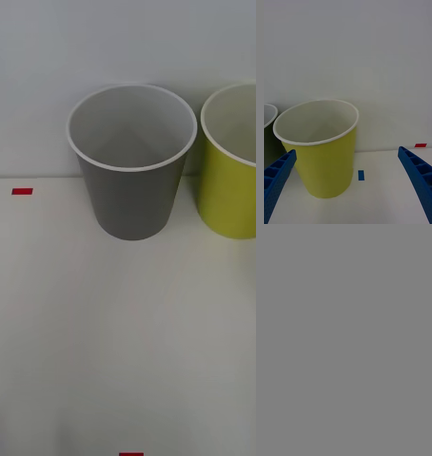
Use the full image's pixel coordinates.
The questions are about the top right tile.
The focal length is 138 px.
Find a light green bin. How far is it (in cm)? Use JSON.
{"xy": [322, 150], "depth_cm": 27.4}
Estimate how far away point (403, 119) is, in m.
0.48
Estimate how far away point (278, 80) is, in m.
0.40
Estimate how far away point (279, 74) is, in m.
0.40
